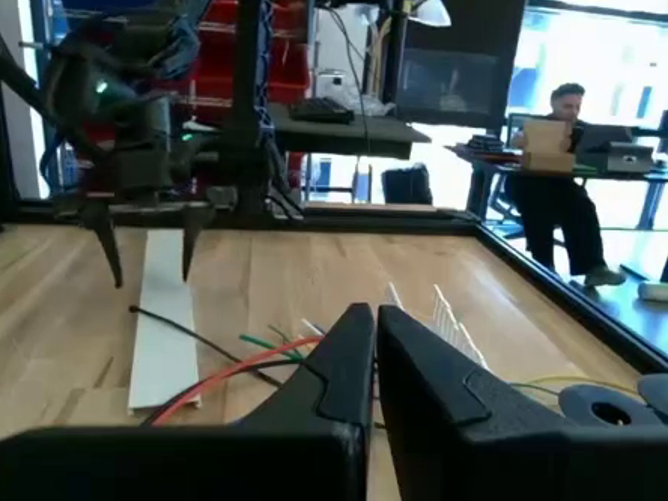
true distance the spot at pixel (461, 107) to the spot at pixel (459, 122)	0.10 m
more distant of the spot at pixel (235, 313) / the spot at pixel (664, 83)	the spot at pixel (664, 83)
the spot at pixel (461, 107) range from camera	3.20 m
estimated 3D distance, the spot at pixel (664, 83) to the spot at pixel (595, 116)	0.53 m
